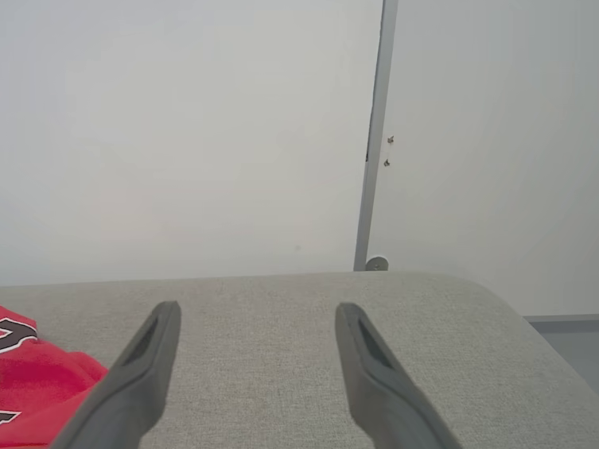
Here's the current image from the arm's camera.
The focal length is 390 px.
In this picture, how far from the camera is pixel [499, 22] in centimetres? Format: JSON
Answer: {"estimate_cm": 61.5}
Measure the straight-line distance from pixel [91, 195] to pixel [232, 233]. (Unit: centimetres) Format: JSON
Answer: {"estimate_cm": 22.6}
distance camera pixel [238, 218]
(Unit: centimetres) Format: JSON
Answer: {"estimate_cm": 62.7}
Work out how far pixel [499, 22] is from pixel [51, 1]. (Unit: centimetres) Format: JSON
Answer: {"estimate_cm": 61.1}
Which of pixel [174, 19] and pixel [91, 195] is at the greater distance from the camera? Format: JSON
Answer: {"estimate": "pixel [91, 195]"}
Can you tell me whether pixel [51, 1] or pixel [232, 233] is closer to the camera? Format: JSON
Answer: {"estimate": "pixel [51, 1]"}
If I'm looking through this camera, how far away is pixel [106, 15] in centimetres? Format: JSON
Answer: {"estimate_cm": 47.8}
